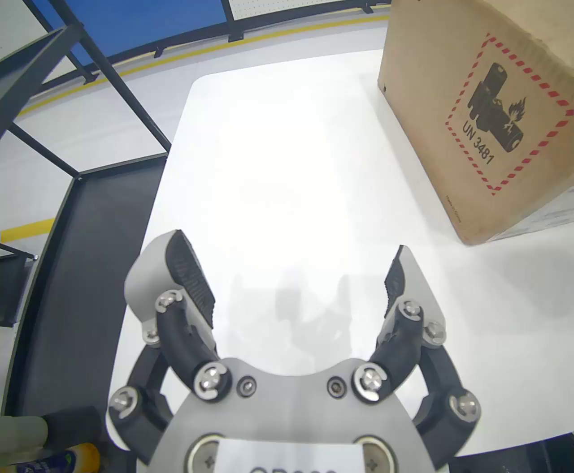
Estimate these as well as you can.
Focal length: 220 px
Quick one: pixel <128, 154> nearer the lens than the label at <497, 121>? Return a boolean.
False
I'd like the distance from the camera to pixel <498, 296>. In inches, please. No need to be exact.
The depth is 8 inches.
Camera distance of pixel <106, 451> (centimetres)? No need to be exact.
The depth is 36 centimetres.
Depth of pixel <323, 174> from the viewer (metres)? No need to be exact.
It's 0.29 metres away.
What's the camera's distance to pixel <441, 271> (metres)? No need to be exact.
It's 0.22 metres away.
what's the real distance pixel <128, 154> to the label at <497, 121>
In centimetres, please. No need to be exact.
172 centimetres
